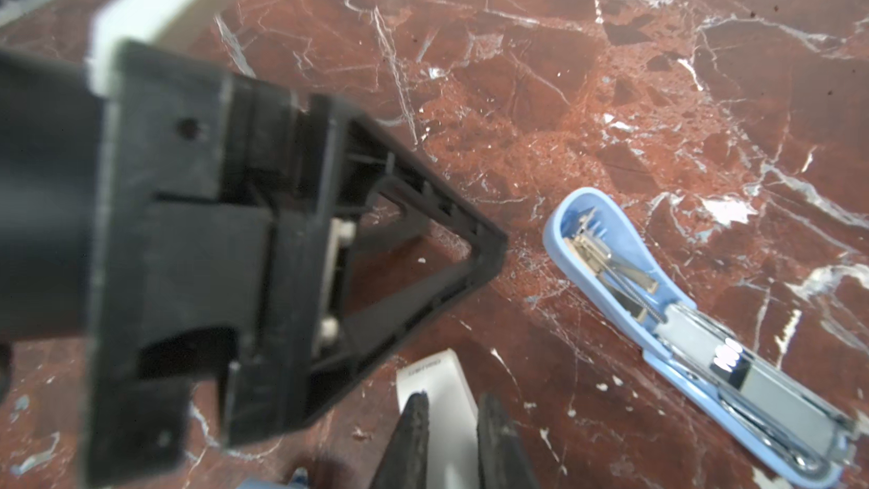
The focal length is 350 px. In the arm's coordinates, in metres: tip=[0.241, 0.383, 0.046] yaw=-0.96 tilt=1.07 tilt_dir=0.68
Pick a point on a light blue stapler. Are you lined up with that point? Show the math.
Light blue stapler: at (796, 432)
Where the gripper would land if lowered vertically: (451, 416)
Offset right in the image ~ 0.104 m
Offset up in the image ~ -0.005 m
Image right, in the arm's axes = (cos(yaw), sin(yaw)) = (cos(-0.96), sin(-0.96)) = (0.574, -0.819)
Image up, in the arm's axes = (-sin(yaw), cos(yaw)) = (0.819, 0.574)
Move = offset right * image right + offset up * image up = 0.104 * (0.574, -0.819) + (-0.005) * (0.819, 0.574) = (0.056, -0.088) m
Target = tip + move = (0.241, 0.383) + (0.056, -0.088) = (0.297, 0.295) m
Distance to move = sqrt(0.056**2 + (-0.088)**2) = 0.104 m
Lined up (within 0.02 m)? 0.104 >= 0.02, so no
